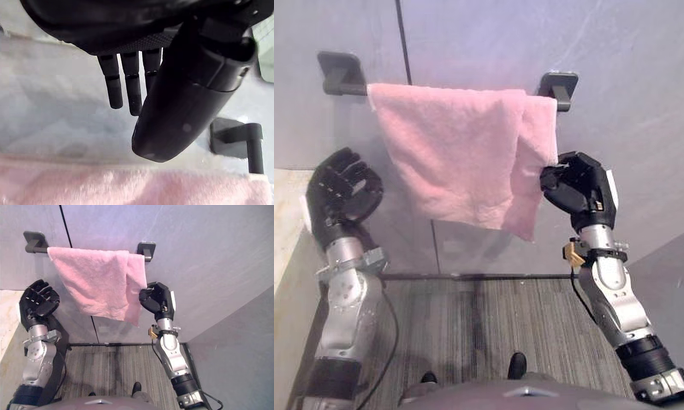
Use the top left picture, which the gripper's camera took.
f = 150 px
Operator: Along the viewing direction, how far away is the spot at 31,73? A rough figure will do. Say it as you would aloud.
Robot: twenty-three centimetres
Operator: How far is the spot at 97,53 from me, looking through this camera? A rough figure will do. Say it as you would aloud.
Robot: eight centimetres
Operator: the spot at 95,84 vs the spot at 97,13, which is further away
Robot: the spot at 95,84
Operator: does the camera sit more than 40 centimetres from the spot at 28,45
Return a boolean.
Robot: false
Operator: distance camera the spot at 164,156
A rough figure will do. Say it as you would aloud.
Robot: eight centimetres
Operator: How far away does the spot at 36,80 sit from the point where this was shot? A rough figure will do. Say it as you would aloud.
Robot: twenty-three centimetres
